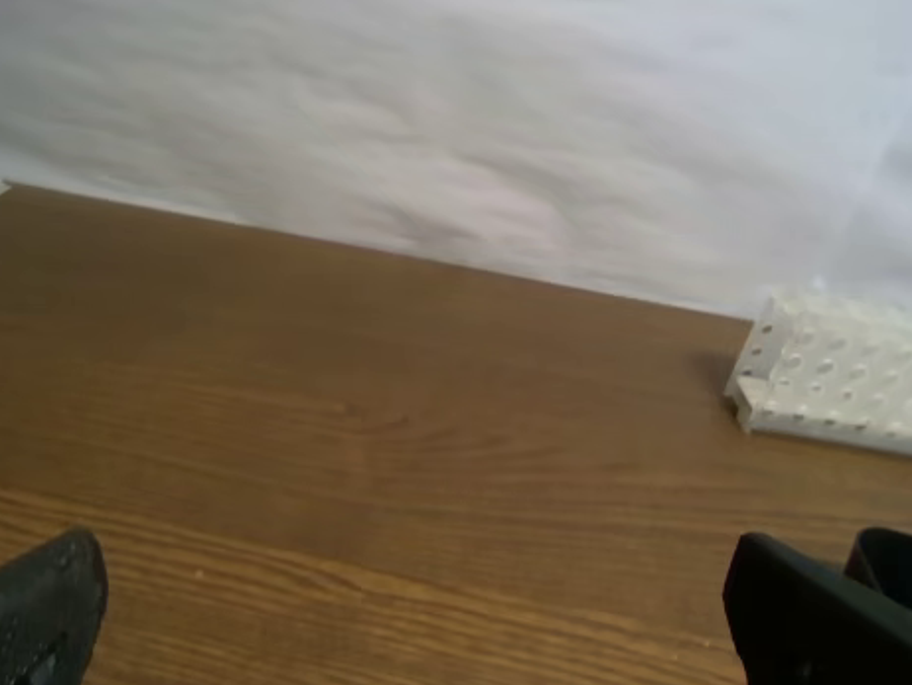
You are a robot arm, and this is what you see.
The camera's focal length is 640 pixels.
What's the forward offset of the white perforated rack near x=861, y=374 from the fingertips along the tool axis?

~309 mm.

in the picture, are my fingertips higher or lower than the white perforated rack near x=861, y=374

Lower.

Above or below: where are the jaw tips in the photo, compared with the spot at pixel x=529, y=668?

Above.

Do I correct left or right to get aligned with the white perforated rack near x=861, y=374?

Right.

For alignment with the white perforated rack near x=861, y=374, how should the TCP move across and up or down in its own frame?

294 mm right and 137 mm down.

